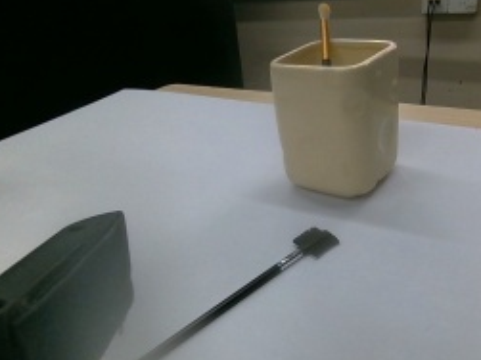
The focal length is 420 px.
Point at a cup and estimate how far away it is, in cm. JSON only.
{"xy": [336, 98], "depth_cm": 29.4}
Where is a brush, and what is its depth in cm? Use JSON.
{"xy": [315, 240], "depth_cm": 30.1}
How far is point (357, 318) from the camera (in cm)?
23.9
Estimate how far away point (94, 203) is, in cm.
39.5
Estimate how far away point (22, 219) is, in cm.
38.9
